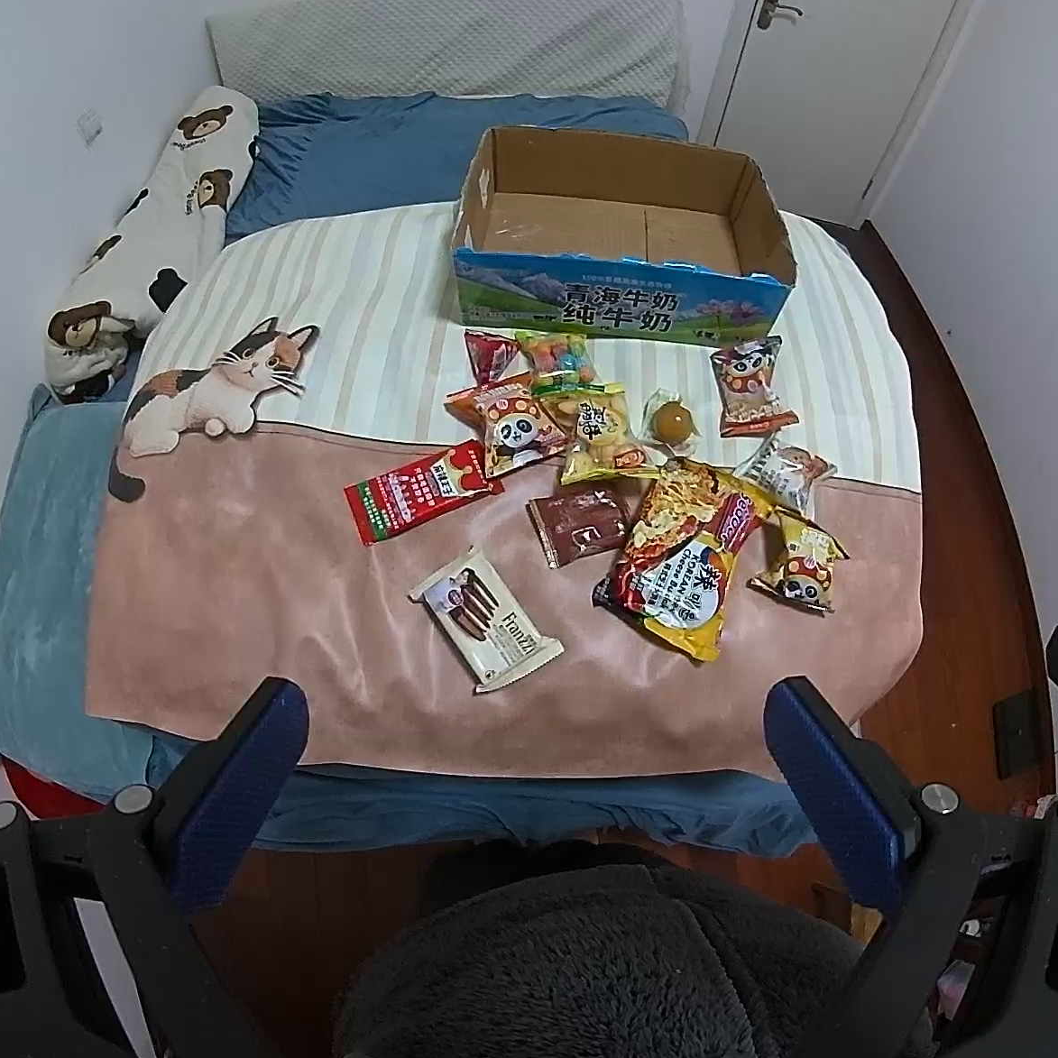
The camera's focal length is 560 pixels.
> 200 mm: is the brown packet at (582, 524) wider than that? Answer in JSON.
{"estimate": false}
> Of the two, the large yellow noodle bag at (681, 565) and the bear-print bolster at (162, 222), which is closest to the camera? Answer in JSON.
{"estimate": "large yellow noodle bag"}
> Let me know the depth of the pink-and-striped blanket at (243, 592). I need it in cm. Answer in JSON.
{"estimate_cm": 46.4}
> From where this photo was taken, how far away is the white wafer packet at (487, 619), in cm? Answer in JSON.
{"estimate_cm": 47.6}
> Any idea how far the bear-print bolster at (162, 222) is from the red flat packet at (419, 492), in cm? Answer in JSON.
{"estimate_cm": 113.0}
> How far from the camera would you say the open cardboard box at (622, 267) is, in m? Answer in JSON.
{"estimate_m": 0.487}
